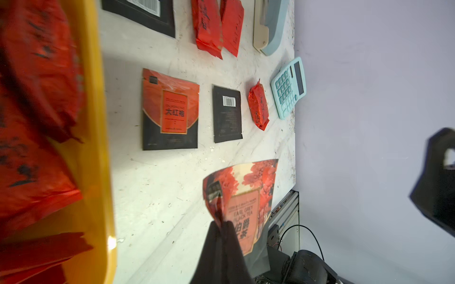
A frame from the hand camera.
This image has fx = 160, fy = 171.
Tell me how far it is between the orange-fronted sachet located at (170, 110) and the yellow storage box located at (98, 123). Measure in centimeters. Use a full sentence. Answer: Measured in 3D, the distance from the orange-fronted sachet located at (170, 110) to the yellow storage box located at (98, 123) is 10.9 cm.
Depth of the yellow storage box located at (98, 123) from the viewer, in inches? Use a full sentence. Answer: The yellow storage box located at (98, 123) lies at roughly 3.9 in from the camera.
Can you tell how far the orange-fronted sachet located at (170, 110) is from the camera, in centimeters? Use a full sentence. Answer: The orange-fronted sachet located at (170, 110) sits 20.5 cm from the camera.
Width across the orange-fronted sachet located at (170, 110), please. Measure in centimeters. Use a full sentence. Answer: The real width of the orange-fronted sachet located at (170, 110) is roughly 7.6 cm.
